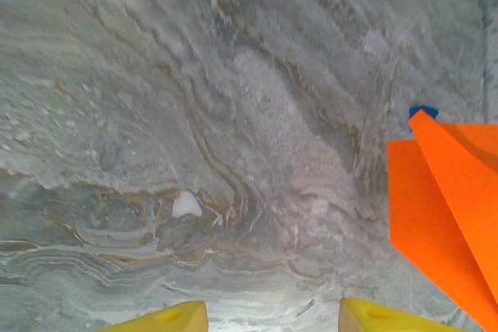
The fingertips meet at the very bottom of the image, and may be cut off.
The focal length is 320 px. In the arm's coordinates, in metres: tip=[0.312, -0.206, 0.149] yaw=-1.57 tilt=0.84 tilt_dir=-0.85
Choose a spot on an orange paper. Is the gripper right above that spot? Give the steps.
Orange paper: at (456, 201)
Spot straight below the gripper: (131, 264)
Error right in the image ≈ 0.207 m
Error up in the image ≈ 0.040 m
Image right, in the arm's axes = (cos(yaw), sin(yaw)) = (cos(-1.57), sin(-1.57)) = (0.001, -1.000)
Image up, in the arm's axes = (-sin(yaw), cos(yaw)) = (1.000, 0.001)
Move = error right · image right + error up · image up = 0.207 · (0.001, -1.000) + 0.040 · (1.000, 0.001) = (0.040, -0.207) m
Goal = tip + move = (0.312, -0.206) + (0.040, -0.207) = (0.352, -0.413) m
Distance to move = √(0.040² + (-0.207)²) = 0.211 m
Lined up (within 0.02 m)? 0.211 ≥ 0.02, so no
